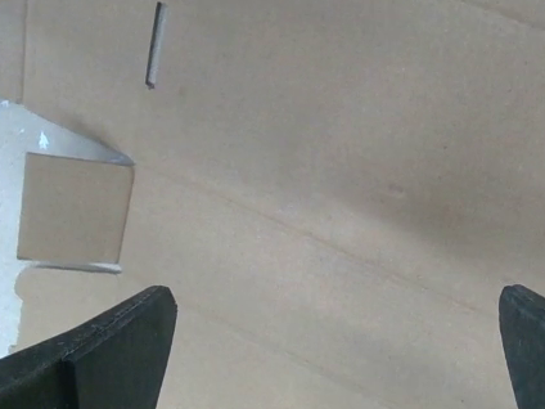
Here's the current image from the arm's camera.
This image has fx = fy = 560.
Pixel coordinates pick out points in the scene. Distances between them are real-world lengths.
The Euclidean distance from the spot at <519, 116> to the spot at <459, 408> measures 4 inches.
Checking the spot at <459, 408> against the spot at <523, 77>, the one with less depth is the spot at <523, 77>.
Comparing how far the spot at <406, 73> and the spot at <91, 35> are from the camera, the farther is the spot at <91, 35>.
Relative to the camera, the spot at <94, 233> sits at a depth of 10 inches.
